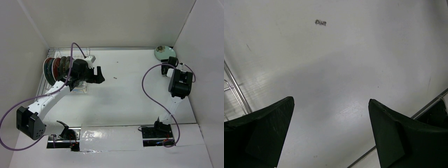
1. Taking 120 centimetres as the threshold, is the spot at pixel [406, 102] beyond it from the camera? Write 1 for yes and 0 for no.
0
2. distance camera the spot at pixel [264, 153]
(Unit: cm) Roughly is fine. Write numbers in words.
Nine centimetres
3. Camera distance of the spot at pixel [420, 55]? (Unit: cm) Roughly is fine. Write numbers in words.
Forty-nine centimetres
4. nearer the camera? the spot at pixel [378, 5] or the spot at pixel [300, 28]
The spot at pixel [300, 28]
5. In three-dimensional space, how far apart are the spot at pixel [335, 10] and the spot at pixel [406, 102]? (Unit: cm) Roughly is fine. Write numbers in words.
Thirty-seven centimetres
